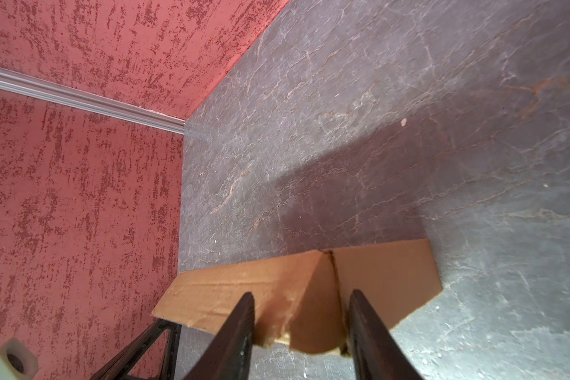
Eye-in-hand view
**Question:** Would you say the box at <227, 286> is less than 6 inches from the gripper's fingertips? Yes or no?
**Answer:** Yes

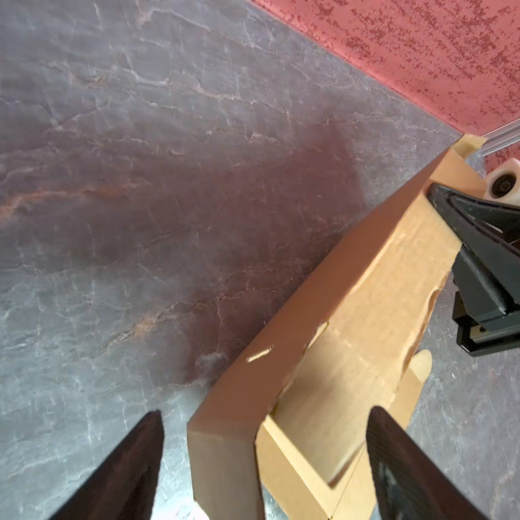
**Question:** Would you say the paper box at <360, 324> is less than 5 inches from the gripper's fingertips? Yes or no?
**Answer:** Yes

